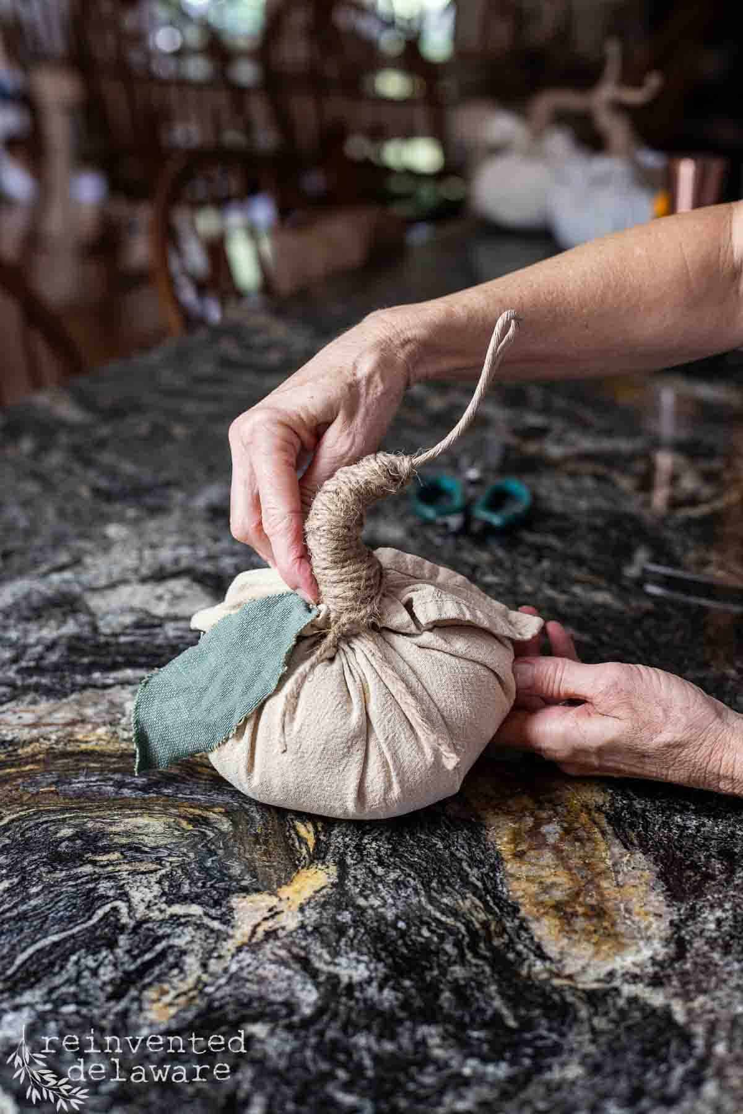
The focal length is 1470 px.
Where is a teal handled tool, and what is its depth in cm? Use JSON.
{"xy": [478, 512], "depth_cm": 91.7}
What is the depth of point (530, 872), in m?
0.65
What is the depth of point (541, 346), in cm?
78.0
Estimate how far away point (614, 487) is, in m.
1.00
